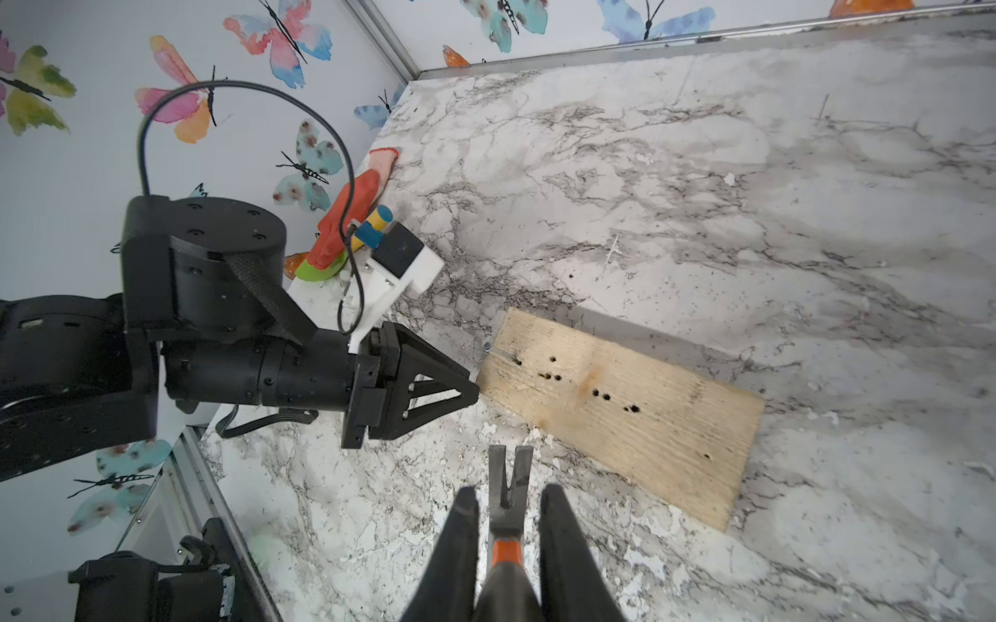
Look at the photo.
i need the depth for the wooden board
Around 226 mm
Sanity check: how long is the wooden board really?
Around 196 mm
